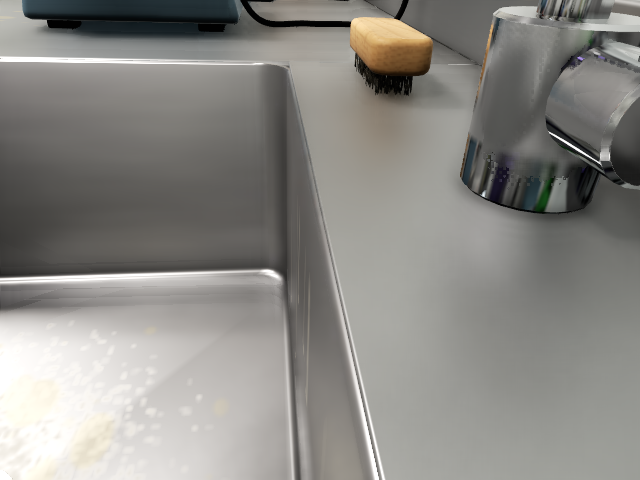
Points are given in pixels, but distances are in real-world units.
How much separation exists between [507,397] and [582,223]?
0.291 feet

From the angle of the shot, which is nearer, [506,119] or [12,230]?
[506,119]

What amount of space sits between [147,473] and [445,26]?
428 mm

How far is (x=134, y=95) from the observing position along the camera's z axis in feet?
1.17

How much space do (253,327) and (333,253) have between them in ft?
0.88

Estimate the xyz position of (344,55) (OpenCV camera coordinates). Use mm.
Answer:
(20, -152, 387)

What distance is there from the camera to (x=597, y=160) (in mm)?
120

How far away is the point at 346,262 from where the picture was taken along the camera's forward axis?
0.437 ft

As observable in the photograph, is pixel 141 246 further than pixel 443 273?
Yes

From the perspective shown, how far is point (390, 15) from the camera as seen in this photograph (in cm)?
62.9

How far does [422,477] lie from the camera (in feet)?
0.26

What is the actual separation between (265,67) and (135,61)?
0.10m

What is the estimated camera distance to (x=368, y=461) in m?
0.08

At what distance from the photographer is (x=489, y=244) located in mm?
144

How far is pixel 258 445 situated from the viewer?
0.979 feet

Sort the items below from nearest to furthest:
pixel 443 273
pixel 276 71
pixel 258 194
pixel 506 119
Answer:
pixel 443 273
pixel 506 119
pixel 276 71
pixel 258 194

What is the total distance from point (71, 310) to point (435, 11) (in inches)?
17.04

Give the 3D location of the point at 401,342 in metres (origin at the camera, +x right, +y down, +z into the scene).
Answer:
(0.019, 0.023, 0.107)

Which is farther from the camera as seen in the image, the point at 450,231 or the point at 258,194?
the point at 258,194

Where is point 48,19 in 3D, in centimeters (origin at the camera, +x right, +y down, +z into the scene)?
(-25.2, -20.5, 43.7)

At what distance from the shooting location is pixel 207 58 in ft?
1.17

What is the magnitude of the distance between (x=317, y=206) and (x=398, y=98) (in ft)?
0.48

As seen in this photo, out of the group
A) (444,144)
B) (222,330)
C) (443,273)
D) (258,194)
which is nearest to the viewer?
(443,273)
